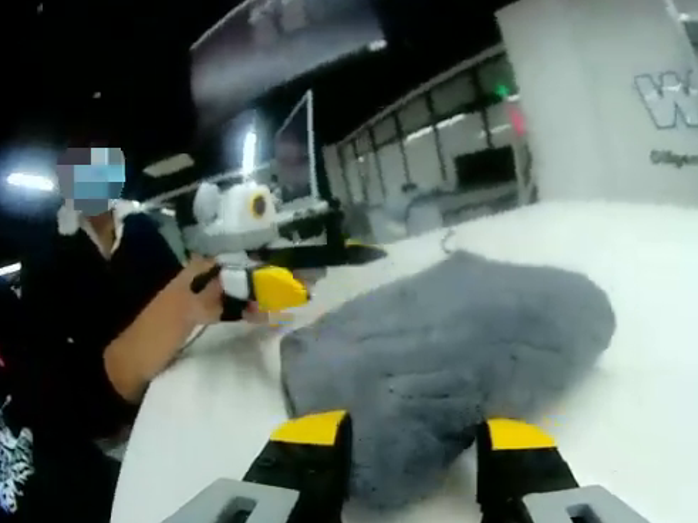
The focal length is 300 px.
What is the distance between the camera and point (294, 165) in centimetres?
67.9

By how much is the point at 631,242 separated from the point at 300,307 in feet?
1.73

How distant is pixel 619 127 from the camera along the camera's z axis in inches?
57.85

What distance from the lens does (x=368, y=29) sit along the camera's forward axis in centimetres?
47.4

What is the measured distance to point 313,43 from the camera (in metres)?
0.53

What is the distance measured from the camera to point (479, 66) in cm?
300.2

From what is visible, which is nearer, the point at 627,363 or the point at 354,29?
the point at 627,363

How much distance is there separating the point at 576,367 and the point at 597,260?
0.924 ft

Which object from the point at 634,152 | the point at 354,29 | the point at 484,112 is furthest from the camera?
the point at 484,112

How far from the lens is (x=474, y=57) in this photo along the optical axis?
3.01 metres

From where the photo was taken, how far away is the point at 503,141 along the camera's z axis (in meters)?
3.13

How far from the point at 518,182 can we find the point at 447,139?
187.0cm

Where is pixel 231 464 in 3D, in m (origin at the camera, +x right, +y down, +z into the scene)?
(-0.081, 0.123, 0.148)

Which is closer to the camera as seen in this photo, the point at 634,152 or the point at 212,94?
the point at 212,94

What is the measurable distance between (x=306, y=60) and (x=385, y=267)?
19.21 inches

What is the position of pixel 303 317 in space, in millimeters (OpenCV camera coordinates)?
(-59, 70, 376)

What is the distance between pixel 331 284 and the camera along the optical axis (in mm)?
496

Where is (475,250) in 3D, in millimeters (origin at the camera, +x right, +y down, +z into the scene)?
(214, -20, 482)

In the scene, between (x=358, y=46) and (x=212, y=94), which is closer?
(x=358, y=46)

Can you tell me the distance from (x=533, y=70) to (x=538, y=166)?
3.002 feet

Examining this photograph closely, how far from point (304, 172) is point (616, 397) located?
24.55 inches

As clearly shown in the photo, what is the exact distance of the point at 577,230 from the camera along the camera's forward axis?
45.4 cm

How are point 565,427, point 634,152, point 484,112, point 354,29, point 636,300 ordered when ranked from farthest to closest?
point 484,112, point 634,152, point 354,29, point 636,300, point 565,427
